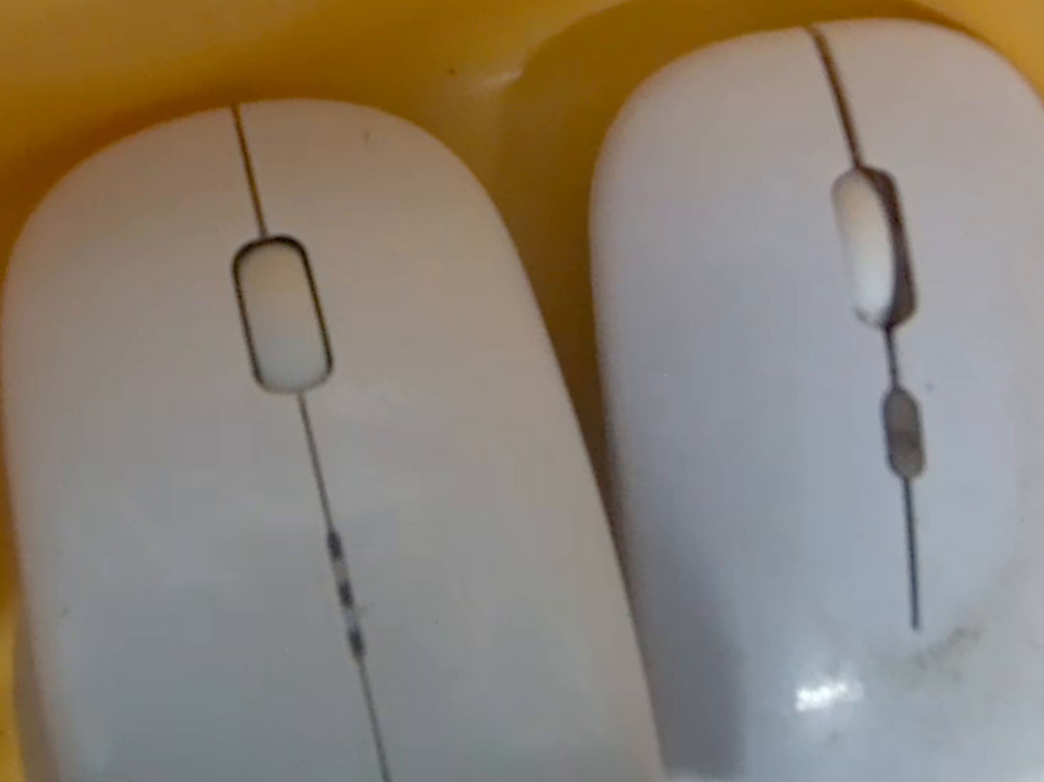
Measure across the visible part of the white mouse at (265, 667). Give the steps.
True span ≈ 5.4 cm
Opposite edges: (41, 718), (622, 586)
Apparent span = √((622 - 41)² + (718 - 586)²) = 596 px
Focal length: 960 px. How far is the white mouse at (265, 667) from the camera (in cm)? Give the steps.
Depth = focal length × true span / apparent span = 960 × 5.4 / 596 = 8.7 cm
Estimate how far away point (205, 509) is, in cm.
8.8
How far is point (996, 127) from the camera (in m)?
0.103
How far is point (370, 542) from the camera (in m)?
0.088
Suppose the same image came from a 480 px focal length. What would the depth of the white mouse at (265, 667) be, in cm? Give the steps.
Depth = focal length × true span / apparent span = 480 × 5.4 / 596 = 4.3 cm
